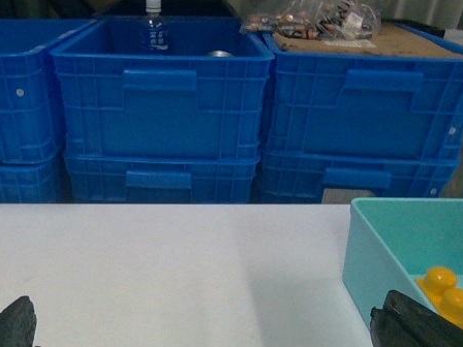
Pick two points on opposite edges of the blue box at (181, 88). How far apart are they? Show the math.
Real span: about 29.0 cm
Edge pixels: (62, 87), (262, 89)
Span in the image = sqrt((262 - 62)^2 + (89 - 87)^2) = 200 px
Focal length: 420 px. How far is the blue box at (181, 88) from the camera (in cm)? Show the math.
Distance from the camera = focal length * real span / span in the image = 420 * 29.0 / 200 = 60.9 cm
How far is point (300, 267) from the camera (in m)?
0.51
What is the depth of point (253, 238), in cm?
56.2
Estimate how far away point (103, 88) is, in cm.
60.1
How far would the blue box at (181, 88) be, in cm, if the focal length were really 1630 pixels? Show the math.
Distance from the camera = focal length * real span / span in the image = 1630 * 29.0 / 200 = 236.3 cm
